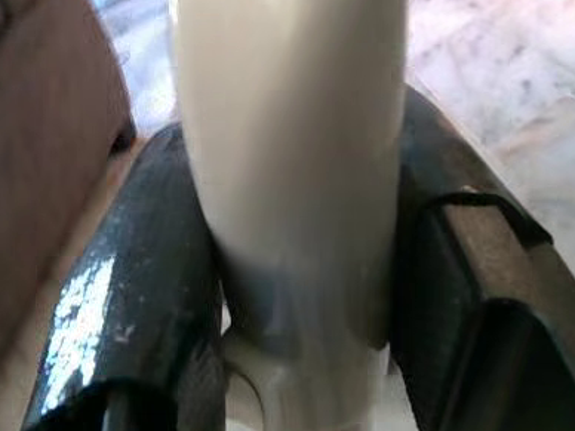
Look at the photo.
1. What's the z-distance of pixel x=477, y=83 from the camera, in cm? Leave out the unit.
123.2
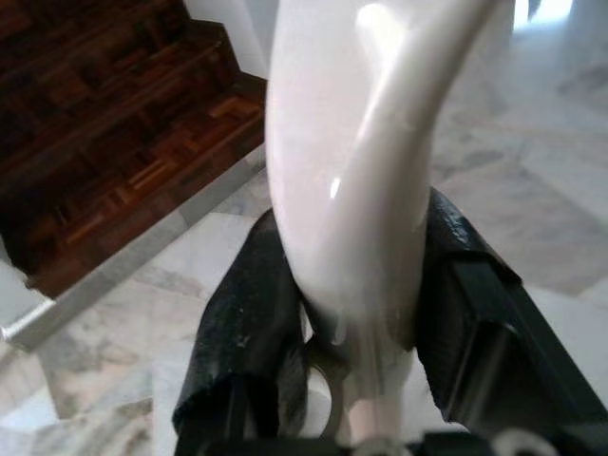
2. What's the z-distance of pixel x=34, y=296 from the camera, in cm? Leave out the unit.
101.3
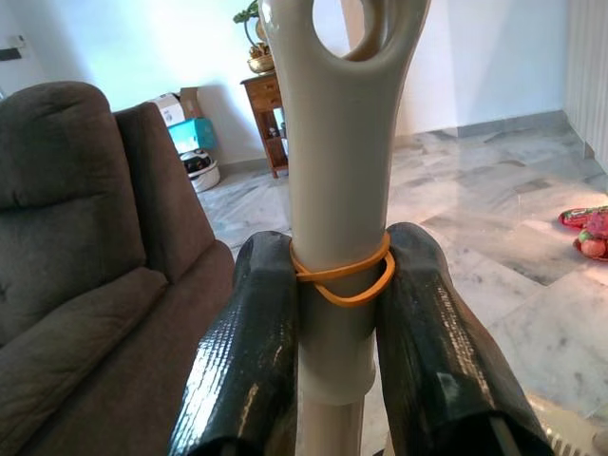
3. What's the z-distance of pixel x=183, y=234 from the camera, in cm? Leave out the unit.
90.2
